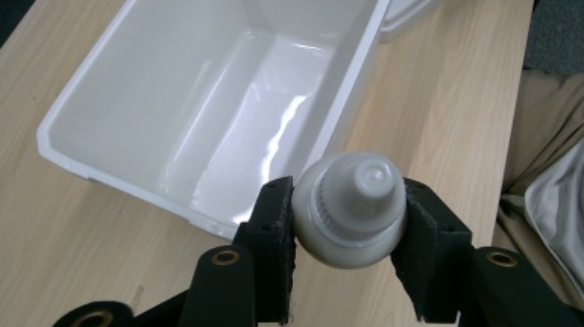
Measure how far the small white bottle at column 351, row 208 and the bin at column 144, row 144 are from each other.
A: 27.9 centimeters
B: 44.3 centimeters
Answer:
A
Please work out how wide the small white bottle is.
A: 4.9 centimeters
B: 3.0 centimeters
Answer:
B
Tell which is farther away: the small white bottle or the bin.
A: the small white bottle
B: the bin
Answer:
B
